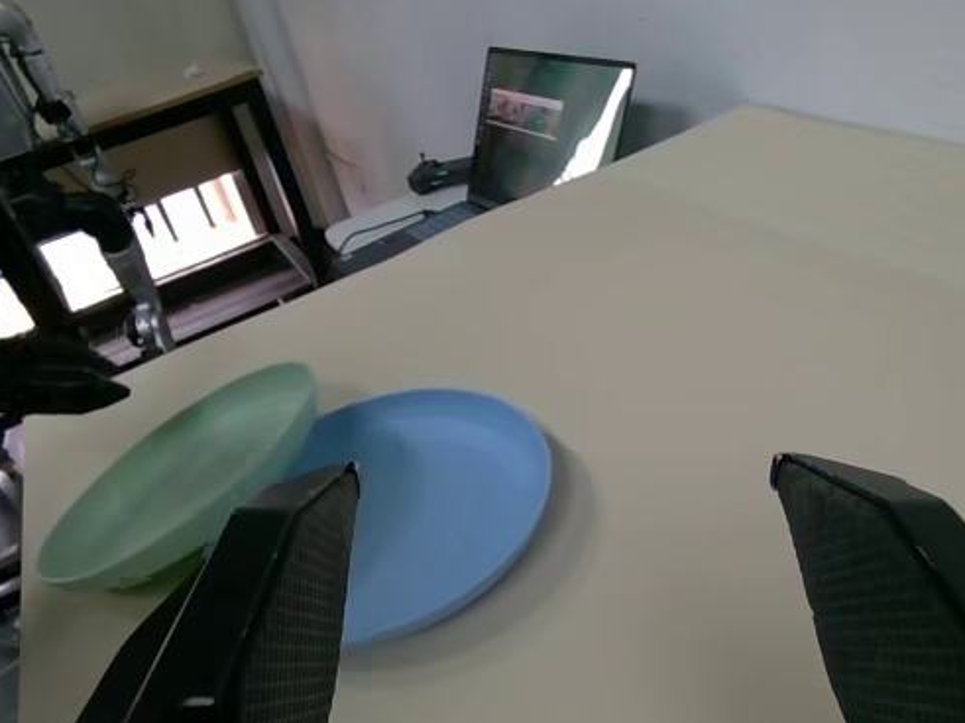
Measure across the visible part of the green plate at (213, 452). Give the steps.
Actual size ≈ 18.3 cm
Edge pixels: (77, 589), (301, 365)
Apparent size = √((301 − 77)² + (589 − 365)²) = 317 px
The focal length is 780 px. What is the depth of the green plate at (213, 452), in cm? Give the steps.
Depth = focal length × actual size / apparent size = 780 × 18.3 / 317 = 45.0 cm
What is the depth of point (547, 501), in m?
0.38
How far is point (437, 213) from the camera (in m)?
1.12
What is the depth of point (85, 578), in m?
0.37
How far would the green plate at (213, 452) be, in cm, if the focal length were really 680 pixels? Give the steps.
Depth = focal length × actual size / apparent size = 680 × 18.3 / 317 = 39.3 cm
